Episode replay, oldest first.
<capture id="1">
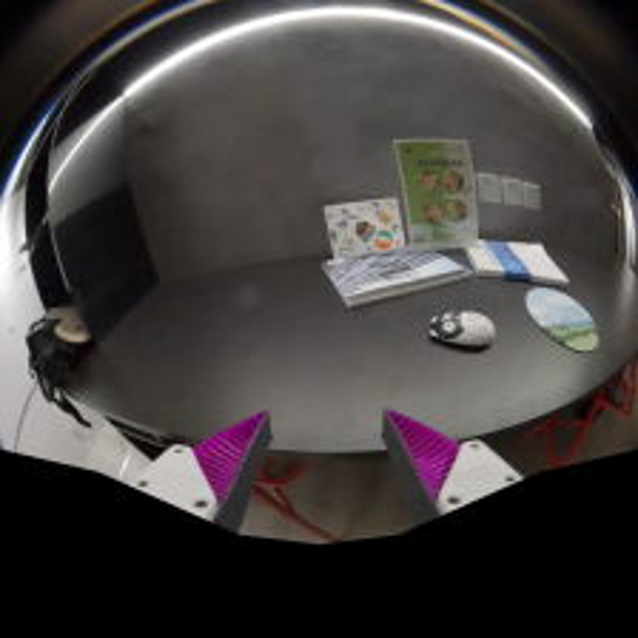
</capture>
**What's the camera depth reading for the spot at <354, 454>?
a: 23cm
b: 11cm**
a

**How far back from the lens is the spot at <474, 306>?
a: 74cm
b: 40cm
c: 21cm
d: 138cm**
b

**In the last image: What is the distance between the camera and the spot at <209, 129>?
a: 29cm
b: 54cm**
b

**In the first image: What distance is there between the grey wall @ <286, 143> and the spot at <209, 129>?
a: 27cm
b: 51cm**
a

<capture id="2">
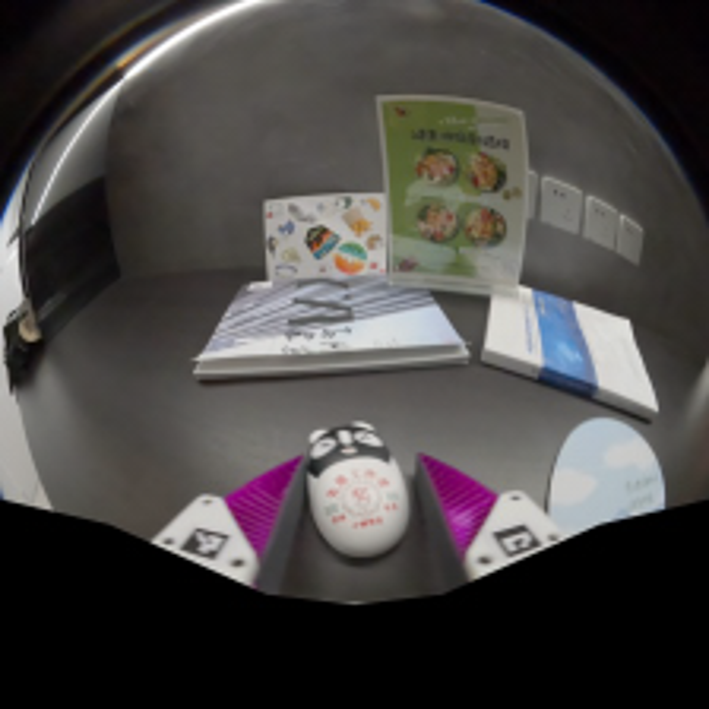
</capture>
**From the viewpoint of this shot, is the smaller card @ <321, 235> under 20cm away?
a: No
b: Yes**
a

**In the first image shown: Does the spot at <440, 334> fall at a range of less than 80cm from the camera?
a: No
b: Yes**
b

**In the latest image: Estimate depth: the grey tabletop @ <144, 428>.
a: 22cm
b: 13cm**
a

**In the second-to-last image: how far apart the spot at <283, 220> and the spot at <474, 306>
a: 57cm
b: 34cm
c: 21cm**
a

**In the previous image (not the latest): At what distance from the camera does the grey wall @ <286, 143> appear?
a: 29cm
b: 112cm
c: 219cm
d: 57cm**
d

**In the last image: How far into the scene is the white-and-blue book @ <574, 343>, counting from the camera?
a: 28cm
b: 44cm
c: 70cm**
a

